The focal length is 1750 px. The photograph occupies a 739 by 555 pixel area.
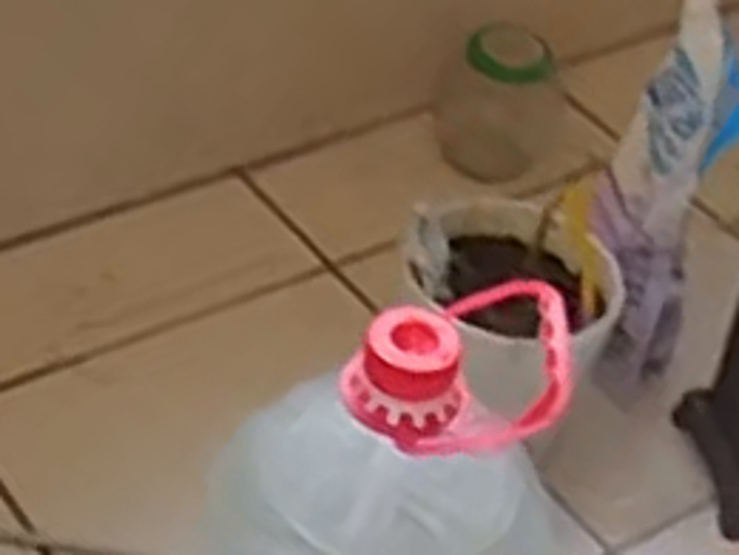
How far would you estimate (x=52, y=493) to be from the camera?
1.053 metres

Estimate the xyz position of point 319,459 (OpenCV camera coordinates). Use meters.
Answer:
(-0.022, 0.080, 0.774)

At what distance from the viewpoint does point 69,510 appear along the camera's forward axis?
1.049 metres

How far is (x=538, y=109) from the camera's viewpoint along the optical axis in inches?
54.66

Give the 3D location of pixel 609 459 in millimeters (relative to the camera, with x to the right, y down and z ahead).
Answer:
(154, 117, 1141)

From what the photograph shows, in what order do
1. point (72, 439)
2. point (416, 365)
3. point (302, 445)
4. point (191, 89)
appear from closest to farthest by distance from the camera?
point (416, 365)
point (302, 445)
point (72, 439)
point (191, 89)

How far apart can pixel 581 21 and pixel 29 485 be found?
1248 mm

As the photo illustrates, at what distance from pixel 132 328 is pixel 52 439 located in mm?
118

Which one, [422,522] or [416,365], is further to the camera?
[422,522]

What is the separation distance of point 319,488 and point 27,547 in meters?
0.313

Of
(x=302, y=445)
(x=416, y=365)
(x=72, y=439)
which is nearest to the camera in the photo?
(x=416, y=365)

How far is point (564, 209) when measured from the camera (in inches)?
42.96

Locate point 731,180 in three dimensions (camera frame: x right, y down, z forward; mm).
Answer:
(292, -78, 1424)

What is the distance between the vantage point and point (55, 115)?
4.186 feet

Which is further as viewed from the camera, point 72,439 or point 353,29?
point 353,29

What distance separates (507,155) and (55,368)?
425 millimetres

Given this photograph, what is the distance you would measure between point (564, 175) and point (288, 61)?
9.33 inches

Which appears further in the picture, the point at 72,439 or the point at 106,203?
the point at 106,203

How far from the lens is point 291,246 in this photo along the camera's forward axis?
1.259 m

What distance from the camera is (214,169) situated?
1.334m

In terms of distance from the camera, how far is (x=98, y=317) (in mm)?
1176

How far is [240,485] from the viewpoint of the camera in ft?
2.549

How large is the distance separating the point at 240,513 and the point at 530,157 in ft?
2.165
